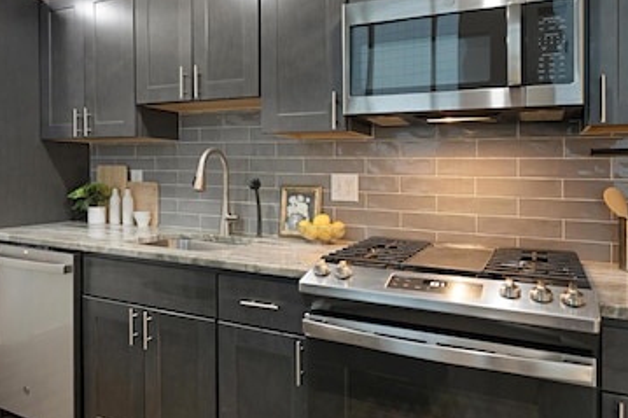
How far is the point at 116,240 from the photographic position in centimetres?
244

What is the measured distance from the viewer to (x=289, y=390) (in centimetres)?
190

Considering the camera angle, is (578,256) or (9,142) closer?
(578,256)

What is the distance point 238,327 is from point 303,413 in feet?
1.26

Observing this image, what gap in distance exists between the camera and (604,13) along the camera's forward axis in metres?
1.70

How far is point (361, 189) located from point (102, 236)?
51.0 inches

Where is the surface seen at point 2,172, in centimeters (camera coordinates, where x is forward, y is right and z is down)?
(269, -165, -20)

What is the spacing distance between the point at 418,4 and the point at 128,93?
61.4 inches

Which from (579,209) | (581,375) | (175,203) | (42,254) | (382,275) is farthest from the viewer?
(175,203)

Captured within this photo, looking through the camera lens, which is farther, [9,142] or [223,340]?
[9,142]

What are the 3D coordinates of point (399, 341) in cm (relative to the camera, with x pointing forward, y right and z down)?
(159, 26, 40)

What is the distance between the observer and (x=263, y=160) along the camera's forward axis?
2664 mm

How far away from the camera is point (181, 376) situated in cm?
212

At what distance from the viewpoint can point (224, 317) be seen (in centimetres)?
201

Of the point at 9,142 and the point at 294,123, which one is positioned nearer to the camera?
the point at 294,123

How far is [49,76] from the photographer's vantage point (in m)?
2.85

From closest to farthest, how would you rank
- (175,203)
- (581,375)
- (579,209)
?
(581,375), (579,209), (175,203)

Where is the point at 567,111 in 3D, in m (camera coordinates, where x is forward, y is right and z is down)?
(1.86, 0.91, -0.35)

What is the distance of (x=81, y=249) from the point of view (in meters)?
2.32

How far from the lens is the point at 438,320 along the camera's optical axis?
1.57 m

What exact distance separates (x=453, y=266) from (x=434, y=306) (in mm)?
250

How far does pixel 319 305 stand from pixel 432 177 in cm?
88

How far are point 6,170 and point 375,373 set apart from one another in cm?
223
